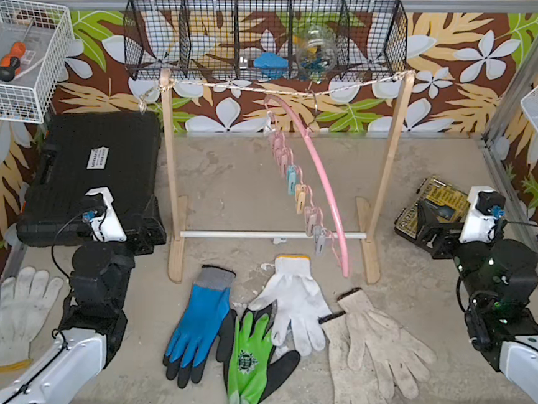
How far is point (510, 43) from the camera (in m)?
1.055
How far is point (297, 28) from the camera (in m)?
0.984
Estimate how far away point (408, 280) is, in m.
0.968
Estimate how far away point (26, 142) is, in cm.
112.7
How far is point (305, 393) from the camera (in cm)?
83.0
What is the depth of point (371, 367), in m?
0.841
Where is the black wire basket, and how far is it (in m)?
(240, 30), 0.993 m
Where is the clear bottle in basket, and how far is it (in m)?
(320, 40), 0.935 m
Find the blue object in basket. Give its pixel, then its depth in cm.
(273, 67), 95.6 cm
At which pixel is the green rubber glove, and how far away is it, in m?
(254, 369), 0.841 m
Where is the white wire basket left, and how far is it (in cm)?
(5, 57), 82.5 cm
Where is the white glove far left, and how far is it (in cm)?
(25, 299), 93.6 cm
